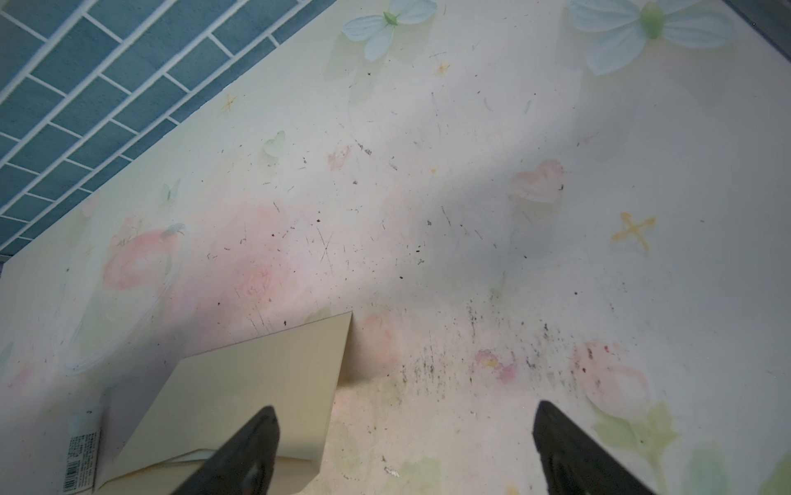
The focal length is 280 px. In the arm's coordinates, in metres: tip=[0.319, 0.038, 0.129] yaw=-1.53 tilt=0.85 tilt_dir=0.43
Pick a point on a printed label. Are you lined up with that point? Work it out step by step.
Printed label: pixel (81, 450)
Spot straight below the gripper: (464, 384)
Offset right in the picture ≈ -0.432 m
Offset up in the picture ≈ -0.075 m
Picture right, in the arm's axes = (cos(yaw), sin(yaw)) = (cos(-1.53), sin(-1.53)) = (0.041, -0.999)
Picture up, in the arm's axes = (-sin(yaw), cos(yaw)) = (0.999, 0.041)
Move = offset right × picture right + offset up × picture up = -0.432 × (0.041, -0.999) + (-0.075) × (0.999, 0.041) = (-0.093, 0.428) m
Target = tip + move = (0.319, 0.038) + (-0.093, 0.428) = (0.226, 0.466) m
Distance to move = √((-0.093)² + 0.428²) = 0.438 m
Lined up (within 0.02 m)? 0.438 ≥ 0.02, so no
